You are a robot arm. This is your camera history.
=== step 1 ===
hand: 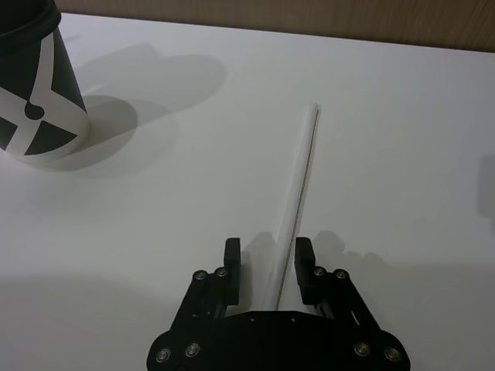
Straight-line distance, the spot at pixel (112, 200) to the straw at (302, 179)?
~0.138 meters

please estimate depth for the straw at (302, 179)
~0.228 meters

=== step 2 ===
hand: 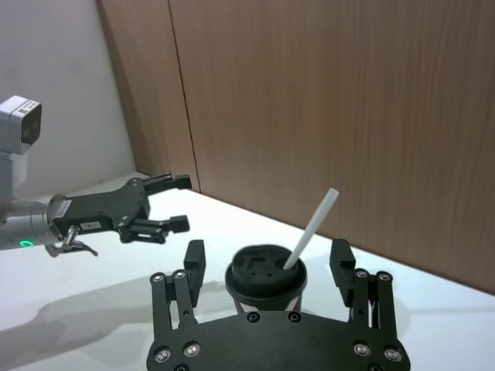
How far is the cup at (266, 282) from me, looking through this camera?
~0.318 meters

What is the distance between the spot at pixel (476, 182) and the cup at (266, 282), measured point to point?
~0.253 meters

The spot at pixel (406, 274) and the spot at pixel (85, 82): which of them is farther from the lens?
the spot at pixel (85, 82)

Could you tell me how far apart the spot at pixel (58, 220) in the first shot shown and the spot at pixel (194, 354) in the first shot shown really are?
~0.158 meters

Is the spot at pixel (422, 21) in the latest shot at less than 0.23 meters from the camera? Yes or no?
no

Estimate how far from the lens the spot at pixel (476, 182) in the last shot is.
~0.331 meters

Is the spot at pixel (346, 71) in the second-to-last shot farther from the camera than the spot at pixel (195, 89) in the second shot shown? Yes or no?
no

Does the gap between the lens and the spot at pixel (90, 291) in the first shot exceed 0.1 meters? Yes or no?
yes

